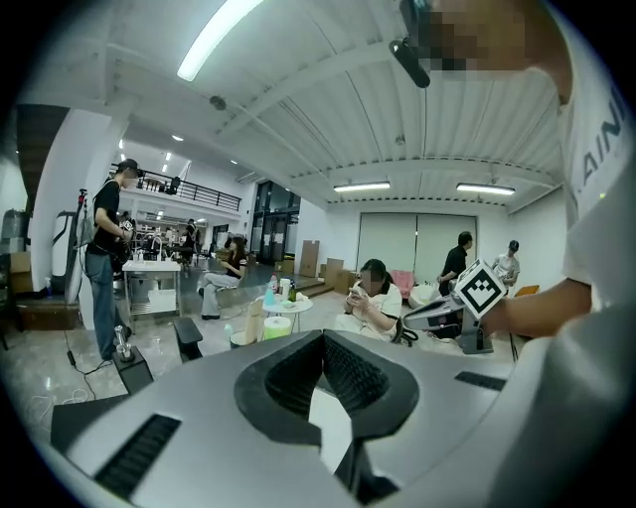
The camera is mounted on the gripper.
<question>Give me the range from the camera to the spot at x=312, y=279.</question>
<answer>15.8 feet.</answer>
<question>What is the distance between the spot at x=312, y=279 and the spot at x=312, y=238, measured point to point?</question>
<answer>4.7 feet.</answer>
<question>i need the depth for the spot at x=289, y=263</question>
<answer>17.3 feet.</answer>
